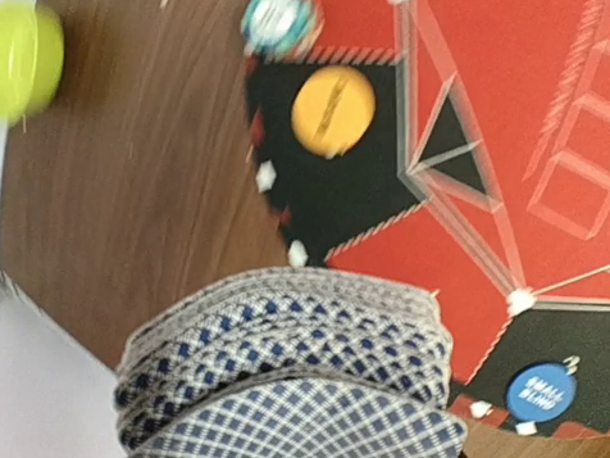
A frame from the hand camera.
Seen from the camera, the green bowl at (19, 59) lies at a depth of 333 millimetres.
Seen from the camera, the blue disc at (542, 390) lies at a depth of 254 millimetres.
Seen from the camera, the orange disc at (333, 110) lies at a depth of 261 millimetres.
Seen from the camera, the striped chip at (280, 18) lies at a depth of 235 millimetres.
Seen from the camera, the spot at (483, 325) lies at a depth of 262 millimetres.
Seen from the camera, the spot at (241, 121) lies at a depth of 288 millimetres.
